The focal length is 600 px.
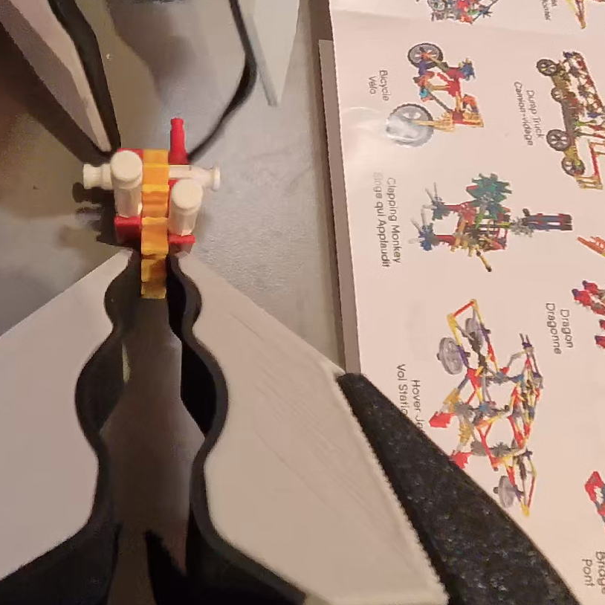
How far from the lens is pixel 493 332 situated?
6.93 inches

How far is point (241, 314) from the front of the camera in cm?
11.1

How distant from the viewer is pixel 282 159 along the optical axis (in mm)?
181

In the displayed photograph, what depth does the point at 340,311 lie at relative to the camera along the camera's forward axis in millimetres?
173

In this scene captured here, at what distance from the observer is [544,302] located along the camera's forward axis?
0.183 m

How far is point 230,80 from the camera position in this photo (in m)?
0.182

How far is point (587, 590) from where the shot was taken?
16.2 cm
